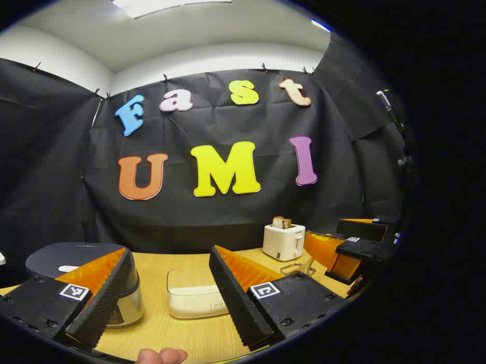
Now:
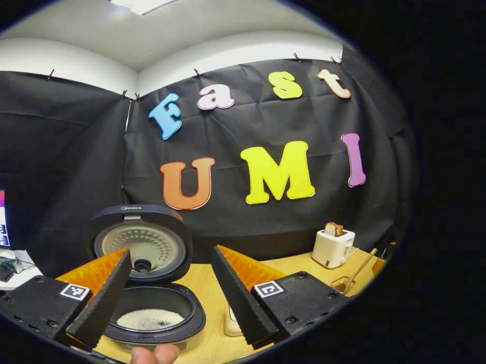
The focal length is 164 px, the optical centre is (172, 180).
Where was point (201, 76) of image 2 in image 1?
[169, 81]
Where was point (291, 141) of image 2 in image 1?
[239, 141]
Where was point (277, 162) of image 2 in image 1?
[224, 160]
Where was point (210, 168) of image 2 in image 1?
[163, 163]
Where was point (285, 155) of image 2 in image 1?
[232, 153]
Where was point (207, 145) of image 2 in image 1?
[162, 143]
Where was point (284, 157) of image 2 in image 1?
[231, 155]
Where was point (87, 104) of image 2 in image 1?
[62, 98]
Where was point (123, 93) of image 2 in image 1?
[96, 91]
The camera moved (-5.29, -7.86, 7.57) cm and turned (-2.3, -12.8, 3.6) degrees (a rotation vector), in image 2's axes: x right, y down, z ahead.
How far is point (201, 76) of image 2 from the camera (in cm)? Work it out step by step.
In image 1: (169, 81)
Lens distortion: too large to triangulate
Estimated depth ≈ 92.5 cm
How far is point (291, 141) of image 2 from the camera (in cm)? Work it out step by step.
In image 1: (239, 141)
Lens distortion: too large to triangulate
Estimated depth ≈ 59.0 cm
